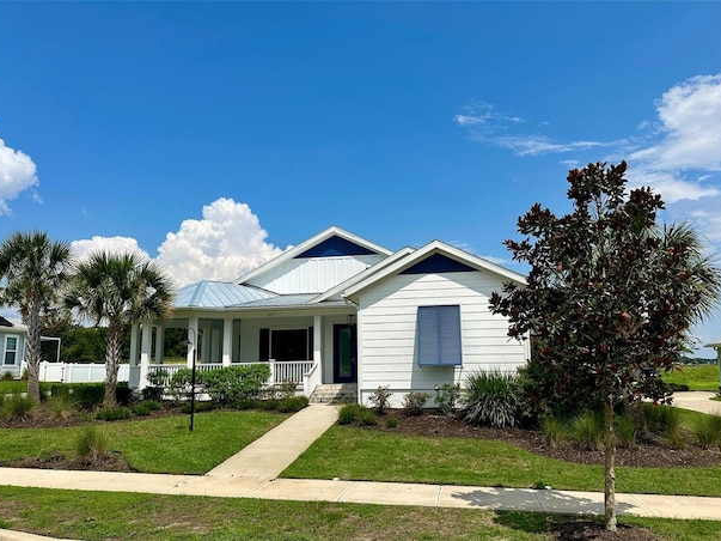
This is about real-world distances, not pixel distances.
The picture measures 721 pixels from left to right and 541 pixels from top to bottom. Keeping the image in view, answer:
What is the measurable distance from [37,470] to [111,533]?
4.89 m

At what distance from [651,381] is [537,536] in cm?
225

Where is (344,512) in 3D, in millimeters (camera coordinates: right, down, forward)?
(-210, 3283, 7037)

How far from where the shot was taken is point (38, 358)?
1752 cm

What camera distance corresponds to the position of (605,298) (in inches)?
230

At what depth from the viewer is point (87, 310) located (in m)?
16.0

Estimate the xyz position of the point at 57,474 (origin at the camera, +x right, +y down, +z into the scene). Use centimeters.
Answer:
(-563, 379, 971)

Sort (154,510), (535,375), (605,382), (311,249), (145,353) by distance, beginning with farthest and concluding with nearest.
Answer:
(311,249) > (145,353) > (535,375) > (154,510) > (605,382)

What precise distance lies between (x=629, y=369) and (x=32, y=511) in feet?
26.4

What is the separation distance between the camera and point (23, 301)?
18233 mm

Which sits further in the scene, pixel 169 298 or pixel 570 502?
pixel 169 298

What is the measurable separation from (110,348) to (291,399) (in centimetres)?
596

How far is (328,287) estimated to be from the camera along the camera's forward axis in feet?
72.9

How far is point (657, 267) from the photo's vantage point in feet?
19.7

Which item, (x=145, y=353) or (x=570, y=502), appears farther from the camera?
(x=145, y=353)

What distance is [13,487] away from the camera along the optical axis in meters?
8.65

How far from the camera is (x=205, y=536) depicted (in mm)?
6148

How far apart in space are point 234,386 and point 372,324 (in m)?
4.85

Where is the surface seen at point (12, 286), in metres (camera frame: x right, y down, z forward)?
(-11.81, 0.55, 17.75)

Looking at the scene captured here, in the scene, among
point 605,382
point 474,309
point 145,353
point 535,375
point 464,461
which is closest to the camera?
point 605,382

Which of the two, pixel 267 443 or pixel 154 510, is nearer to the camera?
pixel 154 510

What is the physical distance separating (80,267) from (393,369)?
10379 mm

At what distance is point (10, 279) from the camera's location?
17655mm
